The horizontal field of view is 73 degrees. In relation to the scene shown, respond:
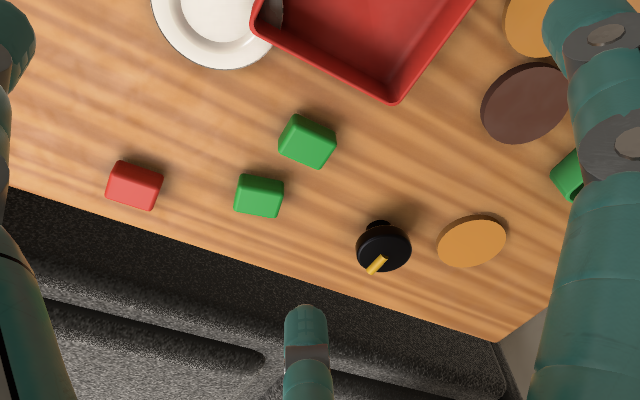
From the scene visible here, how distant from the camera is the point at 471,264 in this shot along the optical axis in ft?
1.975

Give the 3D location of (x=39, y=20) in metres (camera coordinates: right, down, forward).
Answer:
(-0.242, -0.155, 0.377)

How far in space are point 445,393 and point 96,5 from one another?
1.662 meters

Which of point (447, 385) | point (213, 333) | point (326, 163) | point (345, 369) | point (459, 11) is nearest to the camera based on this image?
point (459, 11)

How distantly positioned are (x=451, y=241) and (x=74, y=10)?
1.577 ft

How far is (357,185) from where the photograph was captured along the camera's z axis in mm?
514

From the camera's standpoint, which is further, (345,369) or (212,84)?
(345,369)

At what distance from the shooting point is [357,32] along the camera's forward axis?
39.5cm

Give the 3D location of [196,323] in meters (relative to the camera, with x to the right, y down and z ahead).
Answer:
(-0.355, 0.355, 1.254)

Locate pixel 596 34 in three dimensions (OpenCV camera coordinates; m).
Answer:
(0.057, -0.034, 0.090)

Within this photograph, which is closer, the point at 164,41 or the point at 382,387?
the point at 164,41

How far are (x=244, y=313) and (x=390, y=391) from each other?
62.2 cm

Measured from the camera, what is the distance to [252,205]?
0.488 meters

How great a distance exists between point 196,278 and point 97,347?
0.314 metres

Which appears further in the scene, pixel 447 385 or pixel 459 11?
pixel 447 385

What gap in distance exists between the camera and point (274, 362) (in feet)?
4.630

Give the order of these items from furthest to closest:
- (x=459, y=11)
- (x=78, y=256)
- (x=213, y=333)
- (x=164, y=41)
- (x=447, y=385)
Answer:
(x=447, y=385), (x=213, y=333), (x=78, y=256), (x=164, y=41), (x=459, y=11)

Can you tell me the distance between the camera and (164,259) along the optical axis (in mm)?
1284

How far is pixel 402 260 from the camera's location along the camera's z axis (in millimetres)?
536

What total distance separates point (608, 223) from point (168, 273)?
1.304 meters

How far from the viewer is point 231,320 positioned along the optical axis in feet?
4.201

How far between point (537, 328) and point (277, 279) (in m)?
1.400

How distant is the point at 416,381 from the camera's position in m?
1.546
